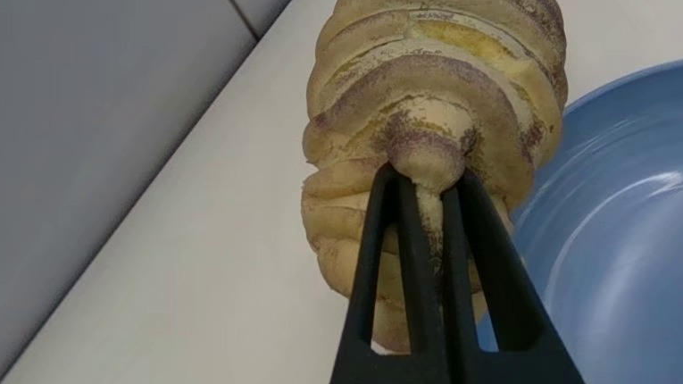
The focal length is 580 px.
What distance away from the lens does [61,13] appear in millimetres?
234

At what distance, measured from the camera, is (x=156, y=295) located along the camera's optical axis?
0.275 meters

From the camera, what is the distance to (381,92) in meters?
0.111

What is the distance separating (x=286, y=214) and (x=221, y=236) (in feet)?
0.109

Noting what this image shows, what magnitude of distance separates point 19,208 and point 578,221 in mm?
231

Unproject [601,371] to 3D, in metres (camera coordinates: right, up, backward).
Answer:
(0.091, -0.062, -0.193)

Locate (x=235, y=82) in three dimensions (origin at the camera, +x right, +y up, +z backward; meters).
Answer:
(-0.057, 0.059, -0.318)

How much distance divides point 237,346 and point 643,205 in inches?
6.91

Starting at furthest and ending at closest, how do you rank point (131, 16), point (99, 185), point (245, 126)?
point (245, 126), point (99, 185), point (131, 16)

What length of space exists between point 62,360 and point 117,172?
0.091 m

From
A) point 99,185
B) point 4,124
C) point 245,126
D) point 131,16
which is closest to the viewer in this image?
point 4,124

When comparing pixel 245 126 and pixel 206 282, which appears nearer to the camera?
pixel 206 282

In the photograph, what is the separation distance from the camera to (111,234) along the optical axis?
0.986 ft

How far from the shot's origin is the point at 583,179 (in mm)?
220

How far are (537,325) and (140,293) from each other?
23.9 centimetres

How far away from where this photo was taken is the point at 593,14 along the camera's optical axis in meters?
0.265

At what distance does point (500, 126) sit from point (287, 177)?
178 mm

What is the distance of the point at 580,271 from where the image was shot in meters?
0.209

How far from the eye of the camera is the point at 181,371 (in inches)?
9.99

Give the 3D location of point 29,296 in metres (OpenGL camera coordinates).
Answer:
(-0.143, -0.049, -0.276)

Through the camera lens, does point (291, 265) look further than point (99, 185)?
No

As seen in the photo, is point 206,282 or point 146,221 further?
point 146,221

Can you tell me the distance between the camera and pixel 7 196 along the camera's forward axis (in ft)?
0.811
